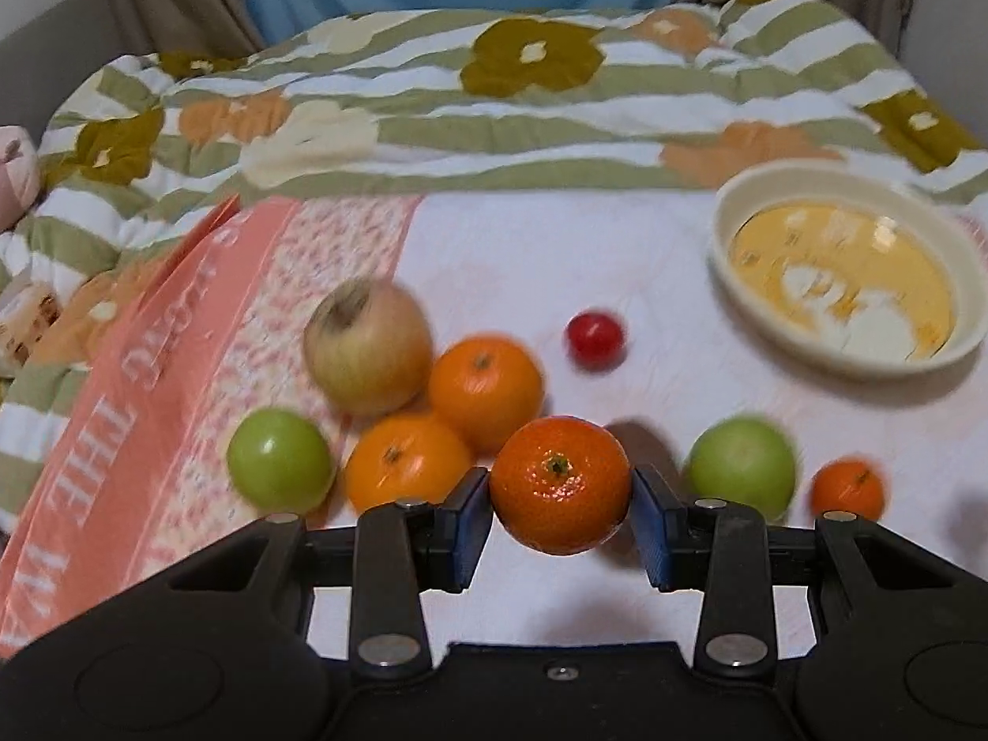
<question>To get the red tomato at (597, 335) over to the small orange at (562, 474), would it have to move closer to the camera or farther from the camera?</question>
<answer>Closer</answer>
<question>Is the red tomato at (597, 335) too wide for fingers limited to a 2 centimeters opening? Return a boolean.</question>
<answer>True</answer>
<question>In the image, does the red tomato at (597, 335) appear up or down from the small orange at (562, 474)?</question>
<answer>Up</answer>
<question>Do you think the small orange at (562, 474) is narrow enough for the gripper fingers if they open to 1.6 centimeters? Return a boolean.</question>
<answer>False</answer>
